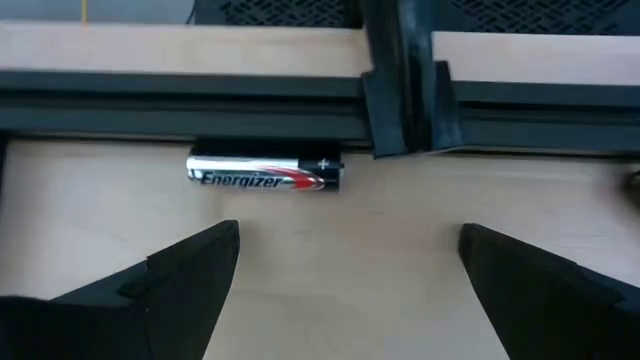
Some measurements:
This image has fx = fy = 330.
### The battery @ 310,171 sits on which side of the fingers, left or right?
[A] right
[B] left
B

